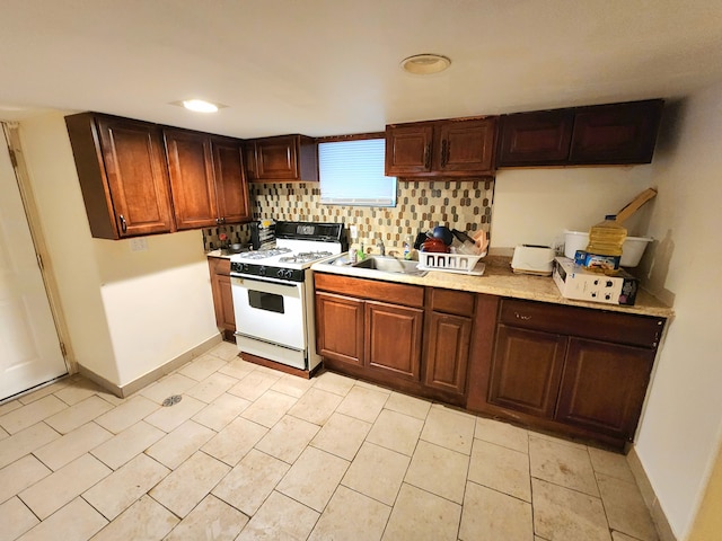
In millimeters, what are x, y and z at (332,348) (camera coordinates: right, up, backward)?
(-237, -645, -2551)

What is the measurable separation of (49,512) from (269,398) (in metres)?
1.19

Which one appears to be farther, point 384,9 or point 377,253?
point 377,253

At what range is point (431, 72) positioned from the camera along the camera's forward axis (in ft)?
4.24

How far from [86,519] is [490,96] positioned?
2906mm

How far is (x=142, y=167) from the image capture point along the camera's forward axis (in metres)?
2.15

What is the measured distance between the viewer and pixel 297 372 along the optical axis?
103 inches

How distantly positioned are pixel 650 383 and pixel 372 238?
2.07 meters

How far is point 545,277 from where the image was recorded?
208 cm

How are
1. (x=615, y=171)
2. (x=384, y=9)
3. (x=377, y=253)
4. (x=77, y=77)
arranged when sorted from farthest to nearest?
(x=377, y=253)
(x=615, y=171)
(x=77, y=77)
(x=384, y=9)

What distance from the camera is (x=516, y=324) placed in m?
1.88

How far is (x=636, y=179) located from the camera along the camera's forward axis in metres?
1.95

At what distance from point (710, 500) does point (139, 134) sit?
3.46 metres

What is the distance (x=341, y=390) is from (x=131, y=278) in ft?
5.97

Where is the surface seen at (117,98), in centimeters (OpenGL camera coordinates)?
(-127, 90, -162)

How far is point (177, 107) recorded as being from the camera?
5.96 feet

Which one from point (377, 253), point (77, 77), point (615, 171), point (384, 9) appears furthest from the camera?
point (377, 253)

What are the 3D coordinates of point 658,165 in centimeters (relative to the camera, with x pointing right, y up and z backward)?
(177, 63, -184)

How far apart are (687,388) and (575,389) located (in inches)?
20.6

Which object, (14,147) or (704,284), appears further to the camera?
(14,147)

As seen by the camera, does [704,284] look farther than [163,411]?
No

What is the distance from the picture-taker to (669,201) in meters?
1.70

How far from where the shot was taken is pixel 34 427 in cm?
205
